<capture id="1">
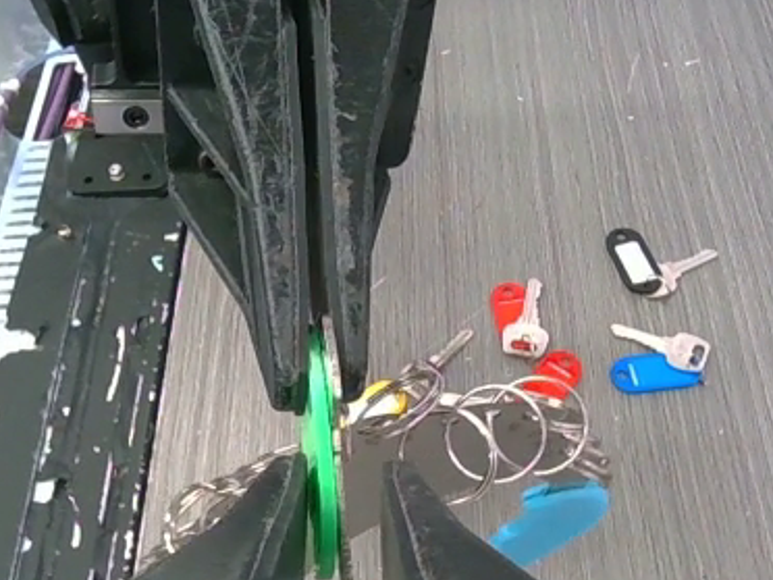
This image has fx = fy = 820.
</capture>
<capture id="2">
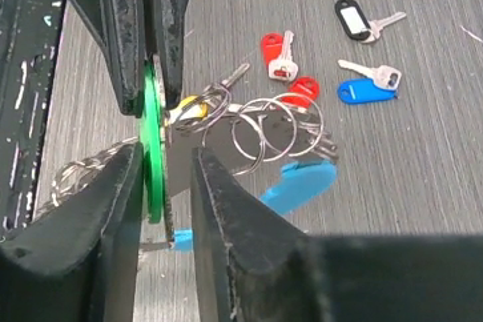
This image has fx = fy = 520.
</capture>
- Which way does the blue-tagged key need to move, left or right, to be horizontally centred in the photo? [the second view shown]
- left
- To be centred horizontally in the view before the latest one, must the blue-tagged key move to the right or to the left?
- left
